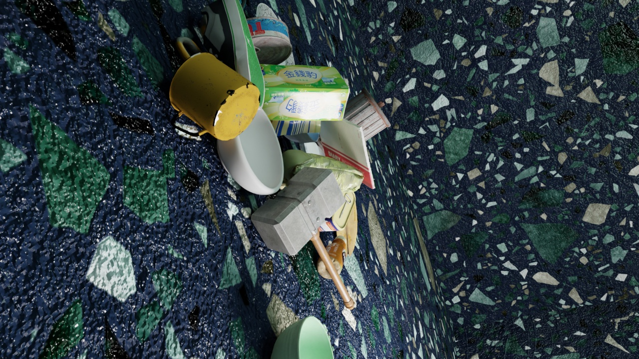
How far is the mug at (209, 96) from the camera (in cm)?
67.5
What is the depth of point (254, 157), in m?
0.770
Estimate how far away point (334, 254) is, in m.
1.096
